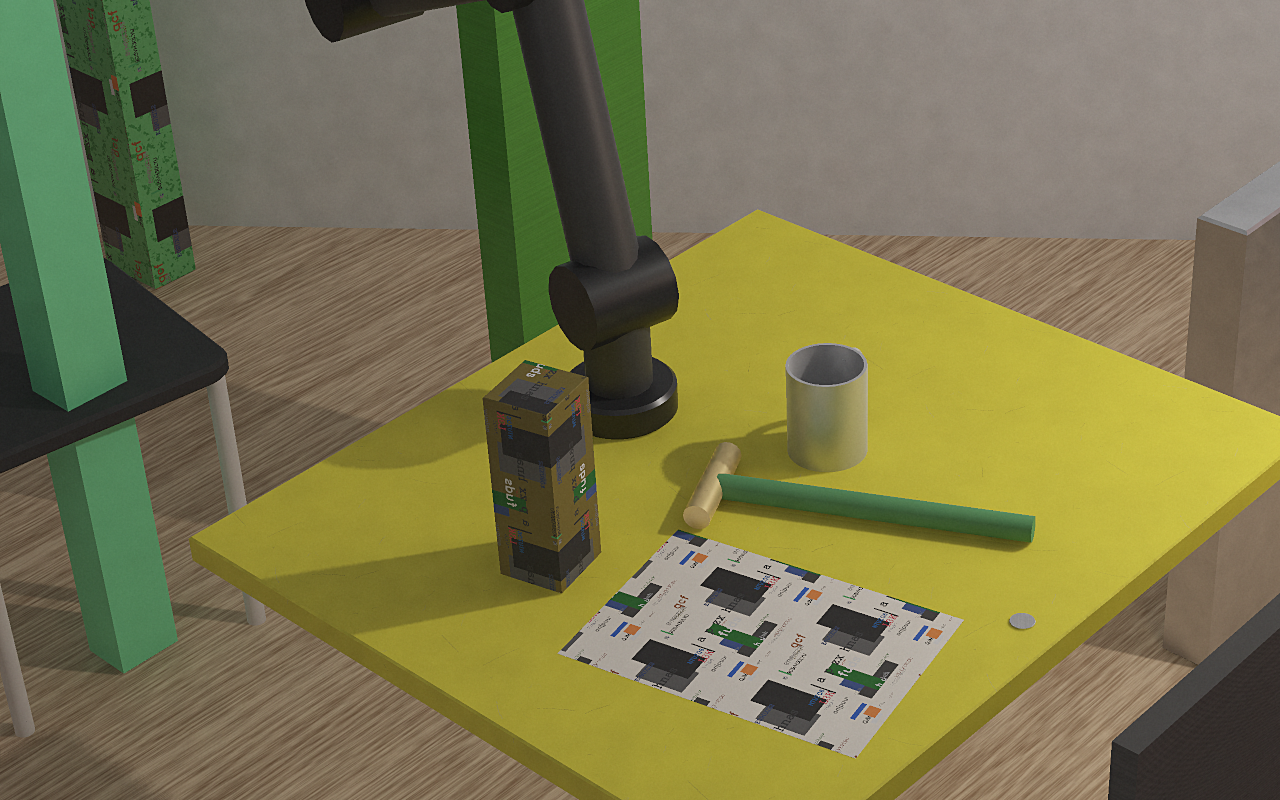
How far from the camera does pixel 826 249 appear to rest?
2.785m

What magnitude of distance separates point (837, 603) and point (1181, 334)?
2.146 meters

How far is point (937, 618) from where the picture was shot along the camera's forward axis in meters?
2.221

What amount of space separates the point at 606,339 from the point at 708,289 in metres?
0.323

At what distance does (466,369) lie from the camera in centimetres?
426.2

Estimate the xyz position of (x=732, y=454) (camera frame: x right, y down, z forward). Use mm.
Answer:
(90, 53, 2413)

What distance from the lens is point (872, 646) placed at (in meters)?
2.193

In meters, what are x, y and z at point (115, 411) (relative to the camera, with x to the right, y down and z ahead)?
(-0.710, 0.016, 3.364)

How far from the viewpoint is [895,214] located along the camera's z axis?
14.924 ft

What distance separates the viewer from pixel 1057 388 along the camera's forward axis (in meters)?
2.524

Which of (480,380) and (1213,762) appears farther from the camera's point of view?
(480,380)

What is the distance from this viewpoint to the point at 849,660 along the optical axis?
2.178 meters

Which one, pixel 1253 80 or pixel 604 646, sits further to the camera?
pixel 1253 80

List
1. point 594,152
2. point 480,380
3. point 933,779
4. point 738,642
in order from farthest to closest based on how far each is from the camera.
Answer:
1. point 933,779
2. point 480,380
3. point 594,152
4. point 738,642

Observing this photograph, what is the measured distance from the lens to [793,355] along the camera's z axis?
7.929 ft

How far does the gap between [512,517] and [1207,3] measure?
94.49 inches

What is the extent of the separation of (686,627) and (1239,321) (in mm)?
1234

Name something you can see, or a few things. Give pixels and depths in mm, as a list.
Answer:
- hammer (842, 503): 2342 mm
- coin (1022, 621): 2208 mm
